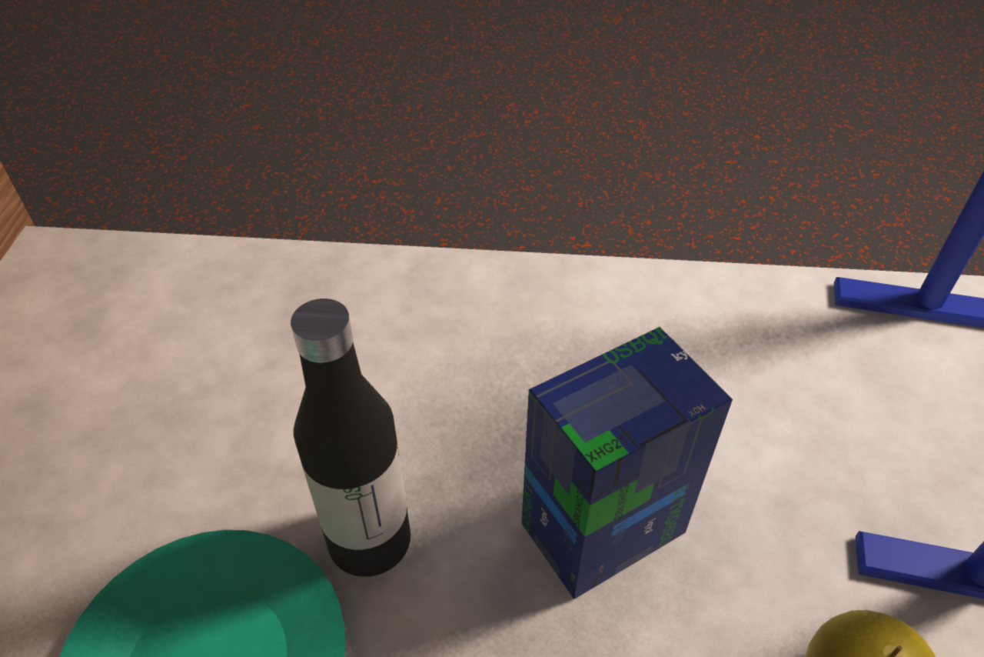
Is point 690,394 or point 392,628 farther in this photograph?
point 392,628

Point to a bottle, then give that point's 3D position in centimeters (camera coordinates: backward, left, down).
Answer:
(347, 446), at (-46.4, 8.2, 6.7)

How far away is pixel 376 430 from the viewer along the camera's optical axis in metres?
0.47

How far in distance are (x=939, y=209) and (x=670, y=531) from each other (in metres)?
1.56

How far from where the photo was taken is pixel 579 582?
0.54 metres

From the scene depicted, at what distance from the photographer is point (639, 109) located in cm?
207.4

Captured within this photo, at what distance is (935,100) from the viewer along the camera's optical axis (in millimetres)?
2103

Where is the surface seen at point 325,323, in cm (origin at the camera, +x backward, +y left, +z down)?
(-41.9, 8.5, -0.3)

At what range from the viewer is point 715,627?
21.55 inches

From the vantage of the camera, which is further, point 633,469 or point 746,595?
point 746,595

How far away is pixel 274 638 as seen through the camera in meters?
0.54

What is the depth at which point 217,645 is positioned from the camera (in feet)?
1.76

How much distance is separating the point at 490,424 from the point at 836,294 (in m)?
0.35

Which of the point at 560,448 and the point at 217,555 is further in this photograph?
the point at 217,555

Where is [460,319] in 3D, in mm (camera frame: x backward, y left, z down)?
(-738, 28, -8)

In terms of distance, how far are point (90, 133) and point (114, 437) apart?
5.299 feet

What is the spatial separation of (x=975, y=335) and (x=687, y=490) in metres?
0.37

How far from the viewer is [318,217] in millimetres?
1787
